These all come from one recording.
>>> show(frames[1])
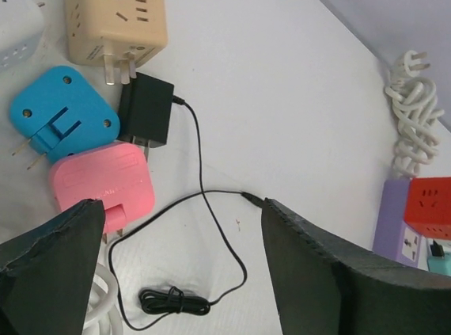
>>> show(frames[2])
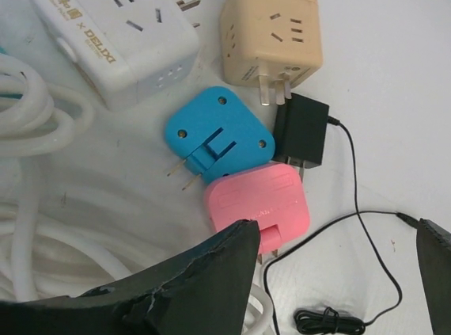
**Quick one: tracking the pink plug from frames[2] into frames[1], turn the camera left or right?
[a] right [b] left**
[b] left

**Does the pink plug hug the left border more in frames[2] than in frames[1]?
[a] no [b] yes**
[a] no

